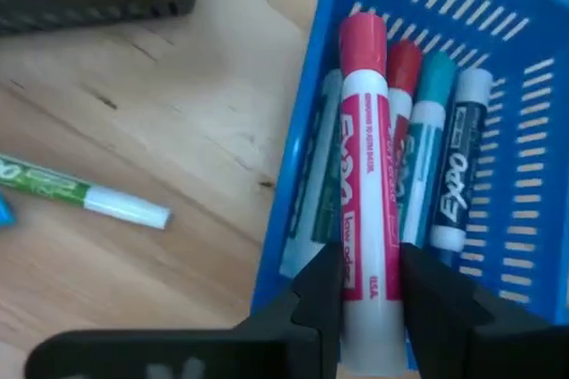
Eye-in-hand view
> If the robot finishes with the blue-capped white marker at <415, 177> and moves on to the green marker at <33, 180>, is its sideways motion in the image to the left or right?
left
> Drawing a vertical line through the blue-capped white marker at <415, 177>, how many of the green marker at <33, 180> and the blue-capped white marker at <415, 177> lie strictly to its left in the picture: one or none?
one
